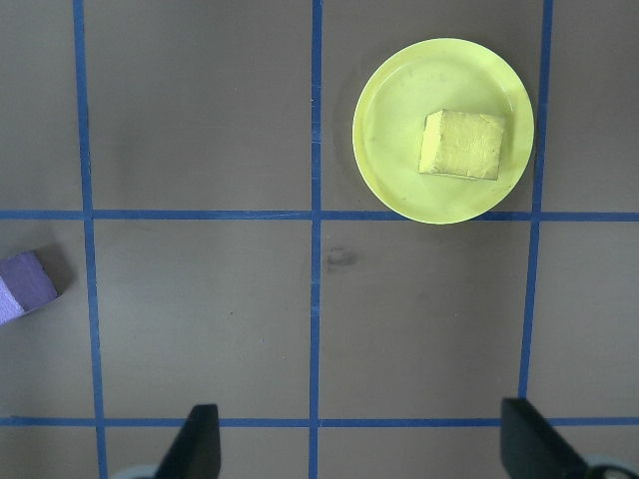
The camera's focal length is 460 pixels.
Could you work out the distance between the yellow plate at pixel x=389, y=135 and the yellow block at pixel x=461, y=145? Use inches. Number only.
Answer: 3.3
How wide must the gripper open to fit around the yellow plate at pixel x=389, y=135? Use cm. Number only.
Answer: 18.5
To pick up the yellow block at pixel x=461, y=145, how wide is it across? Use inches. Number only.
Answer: 3.2
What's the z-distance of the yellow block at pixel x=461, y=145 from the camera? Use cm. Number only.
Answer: 42.8
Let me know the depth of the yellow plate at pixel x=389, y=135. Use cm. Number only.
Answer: 48.3
